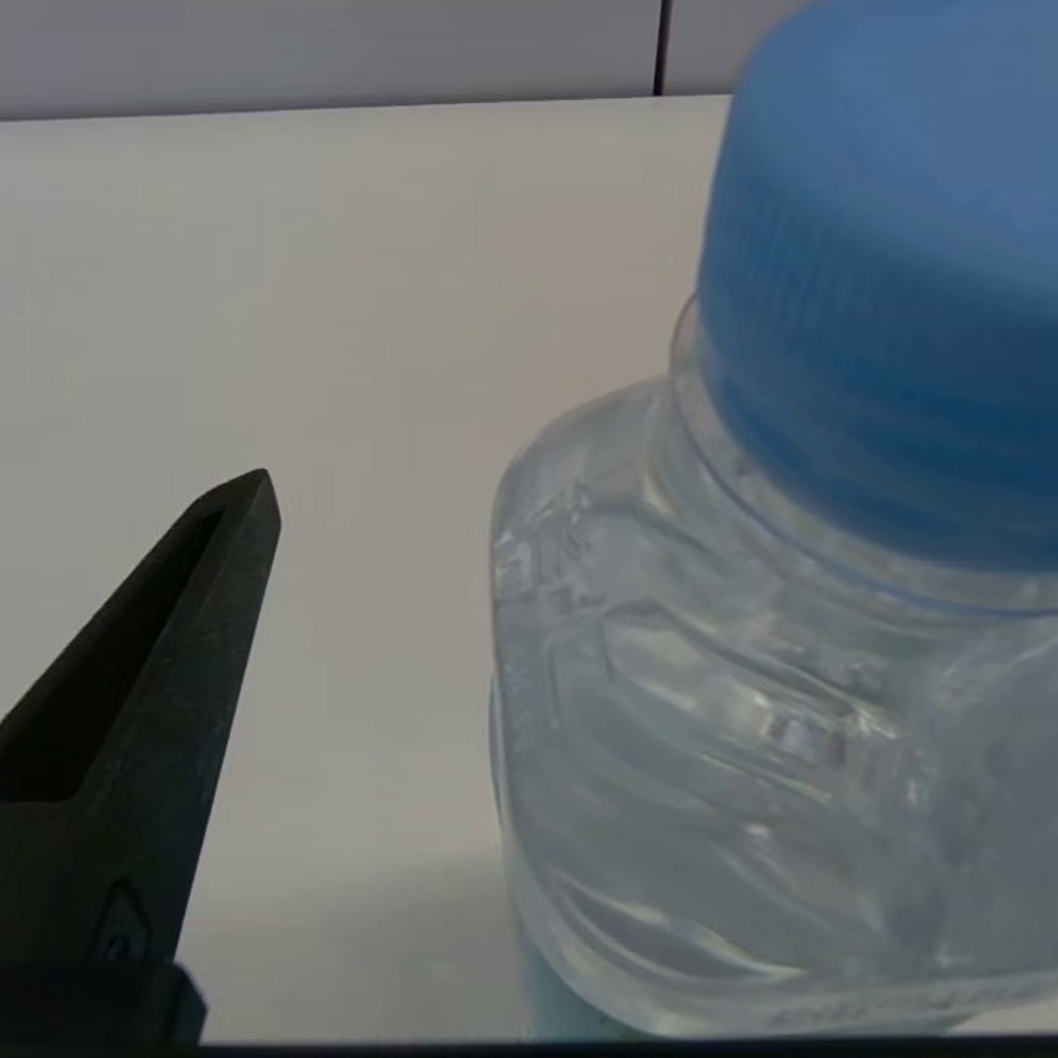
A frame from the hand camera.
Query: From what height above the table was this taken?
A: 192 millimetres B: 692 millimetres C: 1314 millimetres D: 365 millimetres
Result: A: 192 millimetres
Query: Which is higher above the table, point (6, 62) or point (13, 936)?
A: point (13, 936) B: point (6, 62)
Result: A: point (13, 936)
